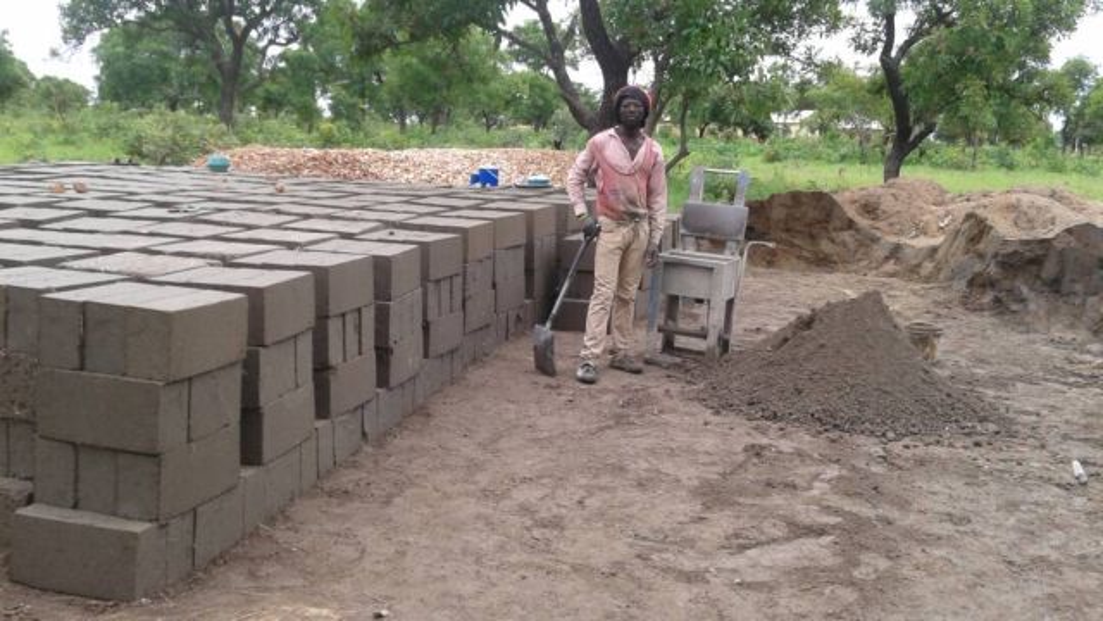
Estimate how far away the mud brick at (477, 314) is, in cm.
722.7
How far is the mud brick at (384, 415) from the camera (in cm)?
569.9
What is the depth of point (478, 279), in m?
7.133
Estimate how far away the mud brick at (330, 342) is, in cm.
484.0
